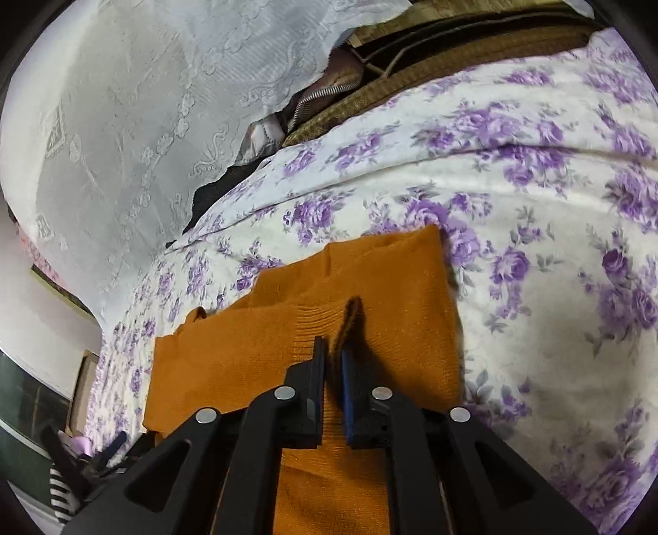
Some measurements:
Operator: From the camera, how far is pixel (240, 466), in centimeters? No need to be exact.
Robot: The depth of pixel (240, 466) is 5 centimeters.
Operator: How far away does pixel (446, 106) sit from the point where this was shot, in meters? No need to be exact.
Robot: Pixel (446, 106) appears at a camera distance of 0.14 meters.
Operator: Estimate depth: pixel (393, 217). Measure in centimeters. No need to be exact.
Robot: The distance between the lens and pixel (393, 217) is 14 centimeters.
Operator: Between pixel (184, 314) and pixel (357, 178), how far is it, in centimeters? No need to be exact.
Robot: Straight-line distance, pixel (357, 178) to pixel (184, 314): 29 centimeters.
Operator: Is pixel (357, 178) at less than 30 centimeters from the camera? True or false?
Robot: true
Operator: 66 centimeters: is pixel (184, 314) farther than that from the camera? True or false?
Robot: false
